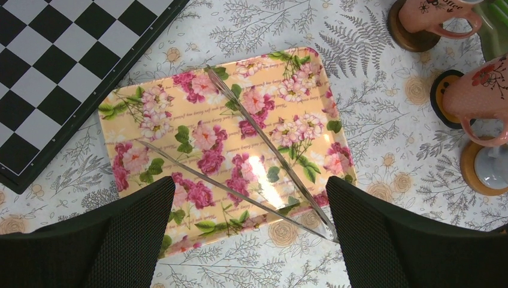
If the floral tray at (174, 112) stays put, which way does the round brown coaster at (417, 42) go to reach it, right or left?
=> Left
Assuming the floral tray at (174, 112) stays put, should the round brown coaster at (417, 42) be carried down or up in the picture to reach it?
=> Down
As pictured, are the gripper fingers to the left or the right of the mug at (422, 13)?
=> Left
To reach the floral tray at (174, 112), which way would the handle at (471, 16) need to slide across the image, right or left?
=> Left
Answer down or up: on screen, which way is the handle at (471, 16) from the floral tray at (174, 112)?
=> Up
